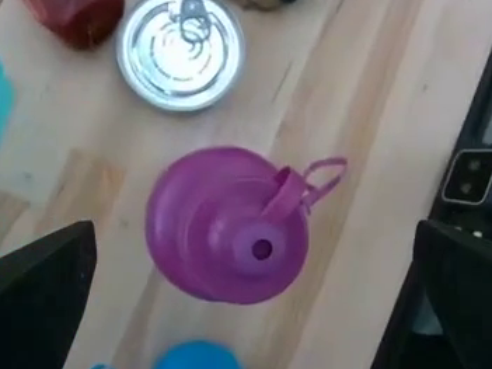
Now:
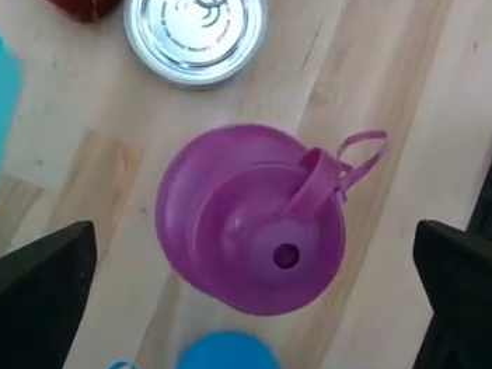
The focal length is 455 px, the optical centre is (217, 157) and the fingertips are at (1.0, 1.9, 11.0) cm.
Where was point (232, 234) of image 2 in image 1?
[218, 232]
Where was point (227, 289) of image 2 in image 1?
[213, 281]
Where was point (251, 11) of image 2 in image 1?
[230, 48]
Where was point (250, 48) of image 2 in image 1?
[228, 80]
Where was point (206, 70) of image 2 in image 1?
[188, 99]
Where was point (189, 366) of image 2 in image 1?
out of view
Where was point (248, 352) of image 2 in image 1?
[217, 361]
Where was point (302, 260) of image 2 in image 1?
[274, 253]
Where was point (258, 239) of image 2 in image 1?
[239, 236]
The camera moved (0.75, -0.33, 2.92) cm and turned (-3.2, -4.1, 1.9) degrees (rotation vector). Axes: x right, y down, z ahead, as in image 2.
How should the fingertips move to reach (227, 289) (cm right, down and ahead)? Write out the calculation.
Same point in image 1: (213, 281)
Lens distortion: small
Without the rotation = (213, 281) rotated by (3.2, 4.1, -1.9) degrees = (249, 254)
Shift in y = 254 - 289 = -35 px
Pixels from centre = 254 - 157 = 97 px
Depth = (focal length * move down - pixels from centre * move ahead) / shift = (455 * (-0.33) - 97 * 2.92) / (-35) = (-150.15 - 283.24) / (-35) = -433.39 / (-35) = 12.4 cm
Right of the camera = (x - centre x) * depth / focal length = (227 - 217) * 12.4 / 455 = 0.3 cm
Down from the camera = (y - centre y) * depth / focal length = (289 - 157) * 12.4 / 455 = 3.6 cm
From the fingertips = (right, down, depth) - fingertips = (0.3, 3.6, 12.4) - (1.0, 1.9, 11.0) = (-0.7, 1.7, 1.4) cm
If I closed now, would that point be between the fingertips? no
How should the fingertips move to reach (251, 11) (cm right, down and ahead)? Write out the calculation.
Same point in image 1: (230, 48)
Lens distortion: small
Without the rotation = (230, 48) rotated by (3.2, 4.1, -1.9) degrees = (259, 19)
Shift in x = 259 - 251 = 8 px, too small to triangulate
Estimated depth: about 27.5 cm
Right of the camera = (x - centre x) * depth / focal length = (251 - 217) * 27.5 / 455 = 2.1 cm
Down from the camera = (y - centre y) * depth / focal length = (11 - 157) * 27.5 / 455 = -8.8 cm
From the fingertips = (right, down, depth) - fingertips = (2.1, -8.8, 27.5) - (1.0, 1.9, 11.0) = (1.1, -10.7, 16.5) cm
If I closed now, would that point be between the fingertips? no
